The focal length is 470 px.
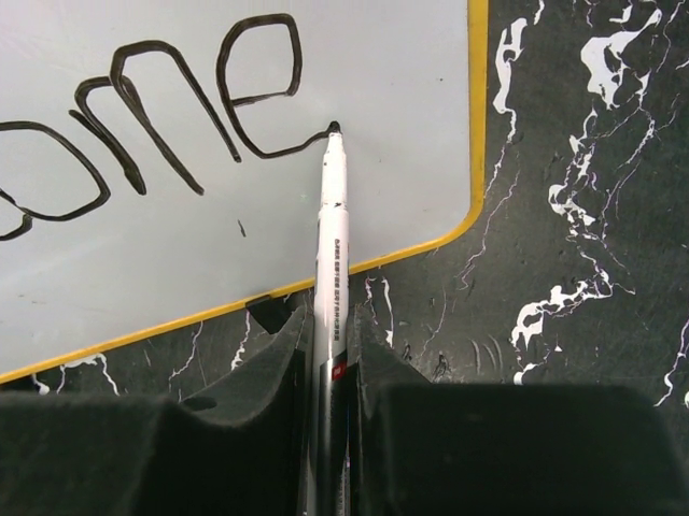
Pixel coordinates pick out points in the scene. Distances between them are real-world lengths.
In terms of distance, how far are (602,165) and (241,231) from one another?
0.656 feet

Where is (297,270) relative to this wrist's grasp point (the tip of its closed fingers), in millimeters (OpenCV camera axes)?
(-18, -13, 75)

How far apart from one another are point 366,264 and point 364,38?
11.8 centimetres

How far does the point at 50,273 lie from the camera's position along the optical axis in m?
0.191

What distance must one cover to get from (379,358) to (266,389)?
28 mm

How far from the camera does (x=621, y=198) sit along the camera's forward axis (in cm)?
25.6

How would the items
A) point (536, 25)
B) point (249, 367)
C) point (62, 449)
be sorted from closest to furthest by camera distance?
point (62, 449) → point (249, 367) → point (536, 25)

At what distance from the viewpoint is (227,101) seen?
5.72 inches

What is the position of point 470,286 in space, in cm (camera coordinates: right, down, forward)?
(7.1, 1.6, 26.2)

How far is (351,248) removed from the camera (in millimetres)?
220

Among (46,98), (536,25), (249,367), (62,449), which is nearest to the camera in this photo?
(62,449)

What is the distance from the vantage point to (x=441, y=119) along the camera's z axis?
0.550ft

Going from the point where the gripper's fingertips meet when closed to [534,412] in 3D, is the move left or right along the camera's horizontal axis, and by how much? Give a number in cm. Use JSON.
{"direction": "right", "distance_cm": 1.7}

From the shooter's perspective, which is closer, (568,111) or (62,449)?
(62,449)

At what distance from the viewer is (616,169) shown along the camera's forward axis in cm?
25.5

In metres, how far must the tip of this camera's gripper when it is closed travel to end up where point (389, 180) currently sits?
0.067

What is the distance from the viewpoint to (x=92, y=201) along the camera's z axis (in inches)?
6.53

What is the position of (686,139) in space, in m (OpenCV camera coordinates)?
(0.190, -0.066, 0.253)

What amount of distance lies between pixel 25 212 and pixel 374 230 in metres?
0.133

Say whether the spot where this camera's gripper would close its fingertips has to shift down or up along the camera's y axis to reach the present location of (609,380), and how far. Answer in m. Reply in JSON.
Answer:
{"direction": "down", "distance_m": 0.051}

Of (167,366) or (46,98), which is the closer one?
(46,98)

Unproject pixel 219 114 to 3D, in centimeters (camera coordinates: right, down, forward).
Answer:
(-4.0, -4.5, 14.8)

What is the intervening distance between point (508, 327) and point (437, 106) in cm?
14.9

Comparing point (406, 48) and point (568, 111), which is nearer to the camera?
point (406, 48)

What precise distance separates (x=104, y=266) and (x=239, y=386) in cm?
13.7

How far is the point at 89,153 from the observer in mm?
150

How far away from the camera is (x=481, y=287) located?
0.859 ft
